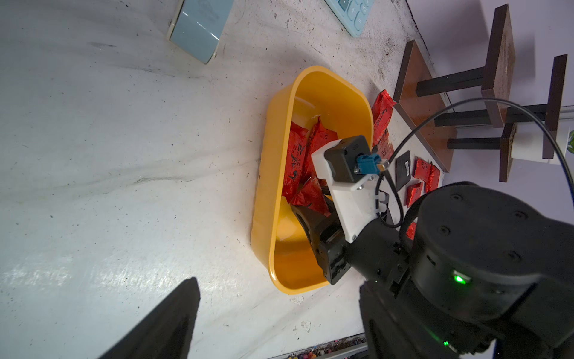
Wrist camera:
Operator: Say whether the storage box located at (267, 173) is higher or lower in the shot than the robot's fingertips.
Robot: higher
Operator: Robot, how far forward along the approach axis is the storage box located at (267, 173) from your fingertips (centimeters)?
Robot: 14.4
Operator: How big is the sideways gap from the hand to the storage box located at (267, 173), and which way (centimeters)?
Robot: left 1.7
